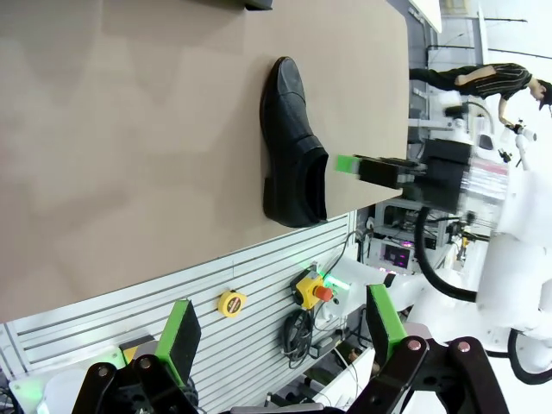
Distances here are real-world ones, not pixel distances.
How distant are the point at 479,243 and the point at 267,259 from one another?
2504mm

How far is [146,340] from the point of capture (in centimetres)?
55.0

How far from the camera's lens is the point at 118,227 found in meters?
0.347

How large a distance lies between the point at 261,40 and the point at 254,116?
127 millimetres

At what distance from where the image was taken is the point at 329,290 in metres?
0.816

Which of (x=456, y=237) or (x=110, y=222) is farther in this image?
(x=456, y=237)

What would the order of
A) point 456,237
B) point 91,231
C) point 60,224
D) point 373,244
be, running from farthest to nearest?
point 373,244, point 456,237, point 91,231, point 60,224

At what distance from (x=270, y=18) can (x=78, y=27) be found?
307 mm

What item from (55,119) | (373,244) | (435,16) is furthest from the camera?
(373,244)

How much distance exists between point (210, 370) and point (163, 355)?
2.263 ft

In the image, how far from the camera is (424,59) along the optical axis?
11.372ft

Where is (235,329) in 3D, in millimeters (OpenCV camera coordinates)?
(-98, 289, 731)

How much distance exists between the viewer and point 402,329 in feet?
0.338

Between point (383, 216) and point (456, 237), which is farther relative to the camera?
point (383, 216)

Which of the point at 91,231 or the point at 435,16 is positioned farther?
the point at 435,16

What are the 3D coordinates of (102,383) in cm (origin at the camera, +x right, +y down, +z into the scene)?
(-5.8, 5.8, 8.3)

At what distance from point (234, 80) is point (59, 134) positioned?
0.255m

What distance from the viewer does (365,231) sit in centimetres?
282.9

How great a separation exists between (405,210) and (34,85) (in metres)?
2.796

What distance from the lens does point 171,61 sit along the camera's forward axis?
352mm

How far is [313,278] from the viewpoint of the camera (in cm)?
85.0

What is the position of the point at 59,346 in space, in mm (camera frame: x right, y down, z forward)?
(-373, 232, 417)

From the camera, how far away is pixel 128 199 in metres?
0.352
